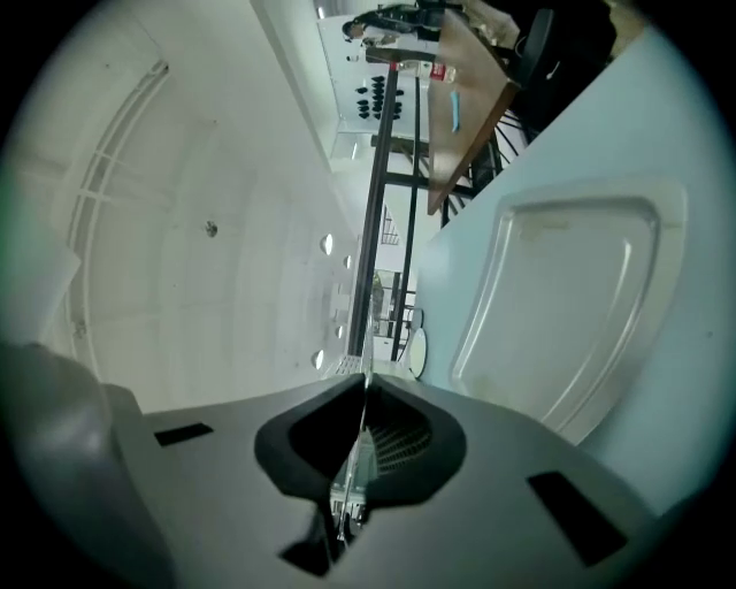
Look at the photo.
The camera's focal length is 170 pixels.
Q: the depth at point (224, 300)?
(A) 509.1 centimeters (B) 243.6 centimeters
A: (B)
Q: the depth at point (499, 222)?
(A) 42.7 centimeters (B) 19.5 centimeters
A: (B)
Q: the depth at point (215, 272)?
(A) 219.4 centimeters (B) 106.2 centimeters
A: (A)
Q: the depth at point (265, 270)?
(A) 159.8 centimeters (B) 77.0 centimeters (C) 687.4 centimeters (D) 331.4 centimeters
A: (D)
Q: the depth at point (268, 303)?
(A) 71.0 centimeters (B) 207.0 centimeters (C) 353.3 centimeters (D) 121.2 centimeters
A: (C)
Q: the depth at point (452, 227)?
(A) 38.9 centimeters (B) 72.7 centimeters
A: (A)
